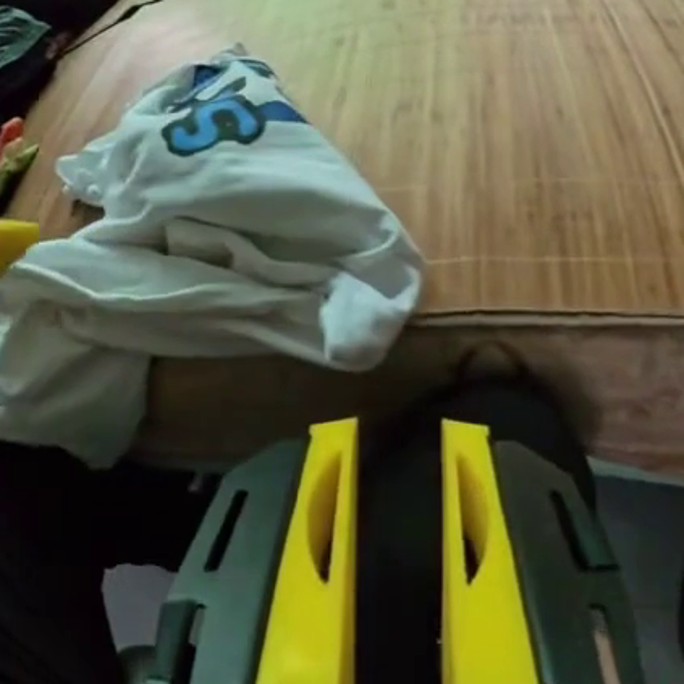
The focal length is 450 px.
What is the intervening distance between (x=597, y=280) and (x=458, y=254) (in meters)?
0.089

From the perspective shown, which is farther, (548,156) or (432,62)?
(432,62)

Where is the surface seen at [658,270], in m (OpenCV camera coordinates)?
(0.192, -0.054, 0.238)

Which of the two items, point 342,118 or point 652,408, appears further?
point 342,118

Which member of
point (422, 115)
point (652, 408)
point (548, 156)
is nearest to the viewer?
point (652, 408)

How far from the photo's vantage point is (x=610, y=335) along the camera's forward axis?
0.786 feet

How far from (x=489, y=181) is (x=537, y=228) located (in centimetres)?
5.4

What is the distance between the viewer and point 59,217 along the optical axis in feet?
1.703

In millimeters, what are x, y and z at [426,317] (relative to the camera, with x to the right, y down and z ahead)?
(51, -16, 278)

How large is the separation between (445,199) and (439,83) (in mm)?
145

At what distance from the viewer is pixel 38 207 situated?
1.839ft

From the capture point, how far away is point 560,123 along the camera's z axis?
31.2 cm

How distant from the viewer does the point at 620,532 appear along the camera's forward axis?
2.112ft

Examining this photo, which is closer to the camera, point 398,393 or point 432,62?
point 398,393

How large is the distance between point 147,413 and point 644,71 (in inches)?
20.83

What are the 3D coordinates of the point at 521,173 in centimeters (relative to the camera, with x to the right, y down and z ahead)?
(12.3, -12.5, 30.1)

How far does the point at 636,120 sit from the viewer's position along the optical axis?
0.953 feet

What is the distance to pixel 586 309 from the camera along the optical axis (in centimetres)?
24.5

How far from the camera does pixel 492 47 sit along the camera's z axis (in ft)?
1.233

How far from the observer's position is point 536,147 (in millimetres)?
308

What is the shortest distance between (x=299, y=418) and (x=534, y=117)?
0.303 metres

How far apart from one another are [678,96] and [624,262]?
193 millimetres

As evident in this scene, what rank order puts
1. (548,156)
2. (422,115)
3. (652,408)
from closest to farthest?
(652,408)
(548,156)
(422,115)
